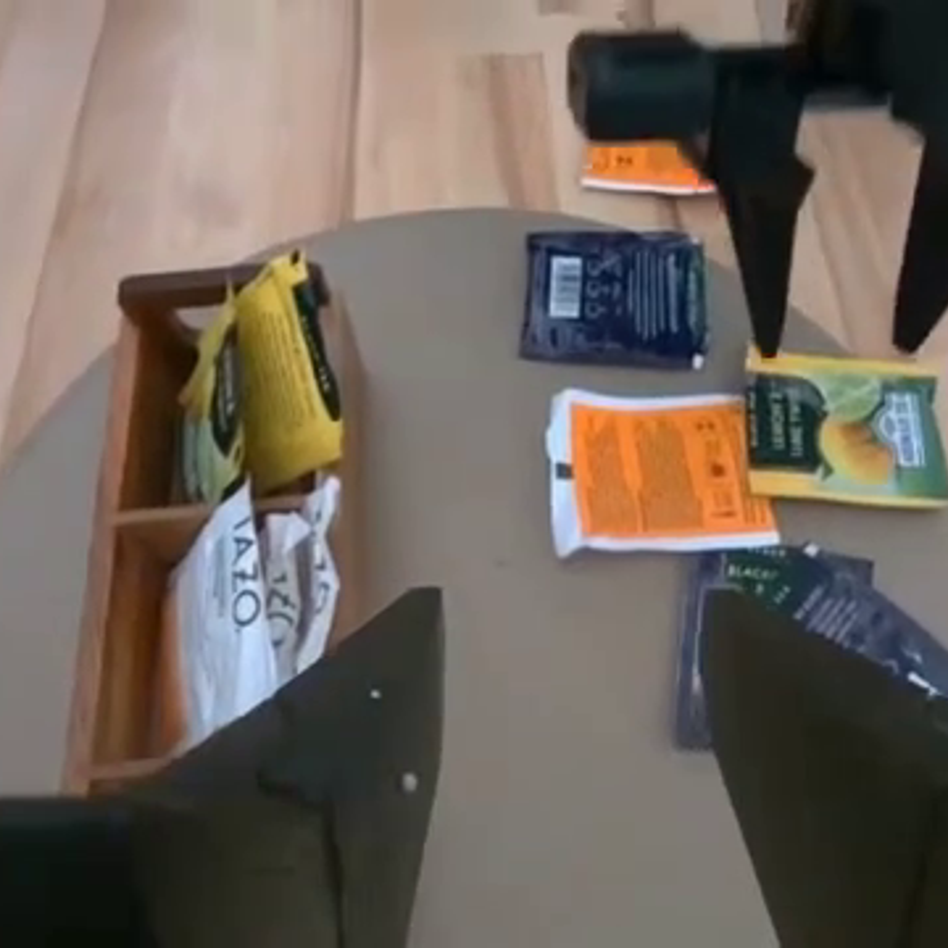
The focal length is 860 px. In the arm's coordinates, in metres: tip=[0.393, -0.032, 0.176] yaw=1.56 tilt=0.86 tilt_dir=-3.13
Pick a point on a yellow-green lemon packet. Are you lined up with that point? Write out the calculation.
Yellow-green lemon packet: pixel (854, 433)
Spot straight below the gripper: (549, 812)
Offset right in the picture ≈ 0.119 m
Offset up in the picture ≈ 0.132 m
Picture right, in the arm's axes = (cos(yaw), sin(yaw)) = (cos(1.56), sin(1.56)) = (0.011, 1.000)
Picture up, in the arm's axes = (-sin(yaw), cos(yaw)) = (-1.000, 0.011)
Move = offset right × picture right + offset up × picture up = 0.119 × (0.011, 1.000) + 0.132 × (-1.000, 0.011) = (-0.131, 0.120) m
Goal = tip + move = (0.393, -0.032) + (-0.131, 0.120) = (0.262, 0.088) m
Length of the move = √((-0.131)² + 0.120²) = 0.178 m
Lined up (within 0.02 m)? 0.178 ≥ 0.02, so no
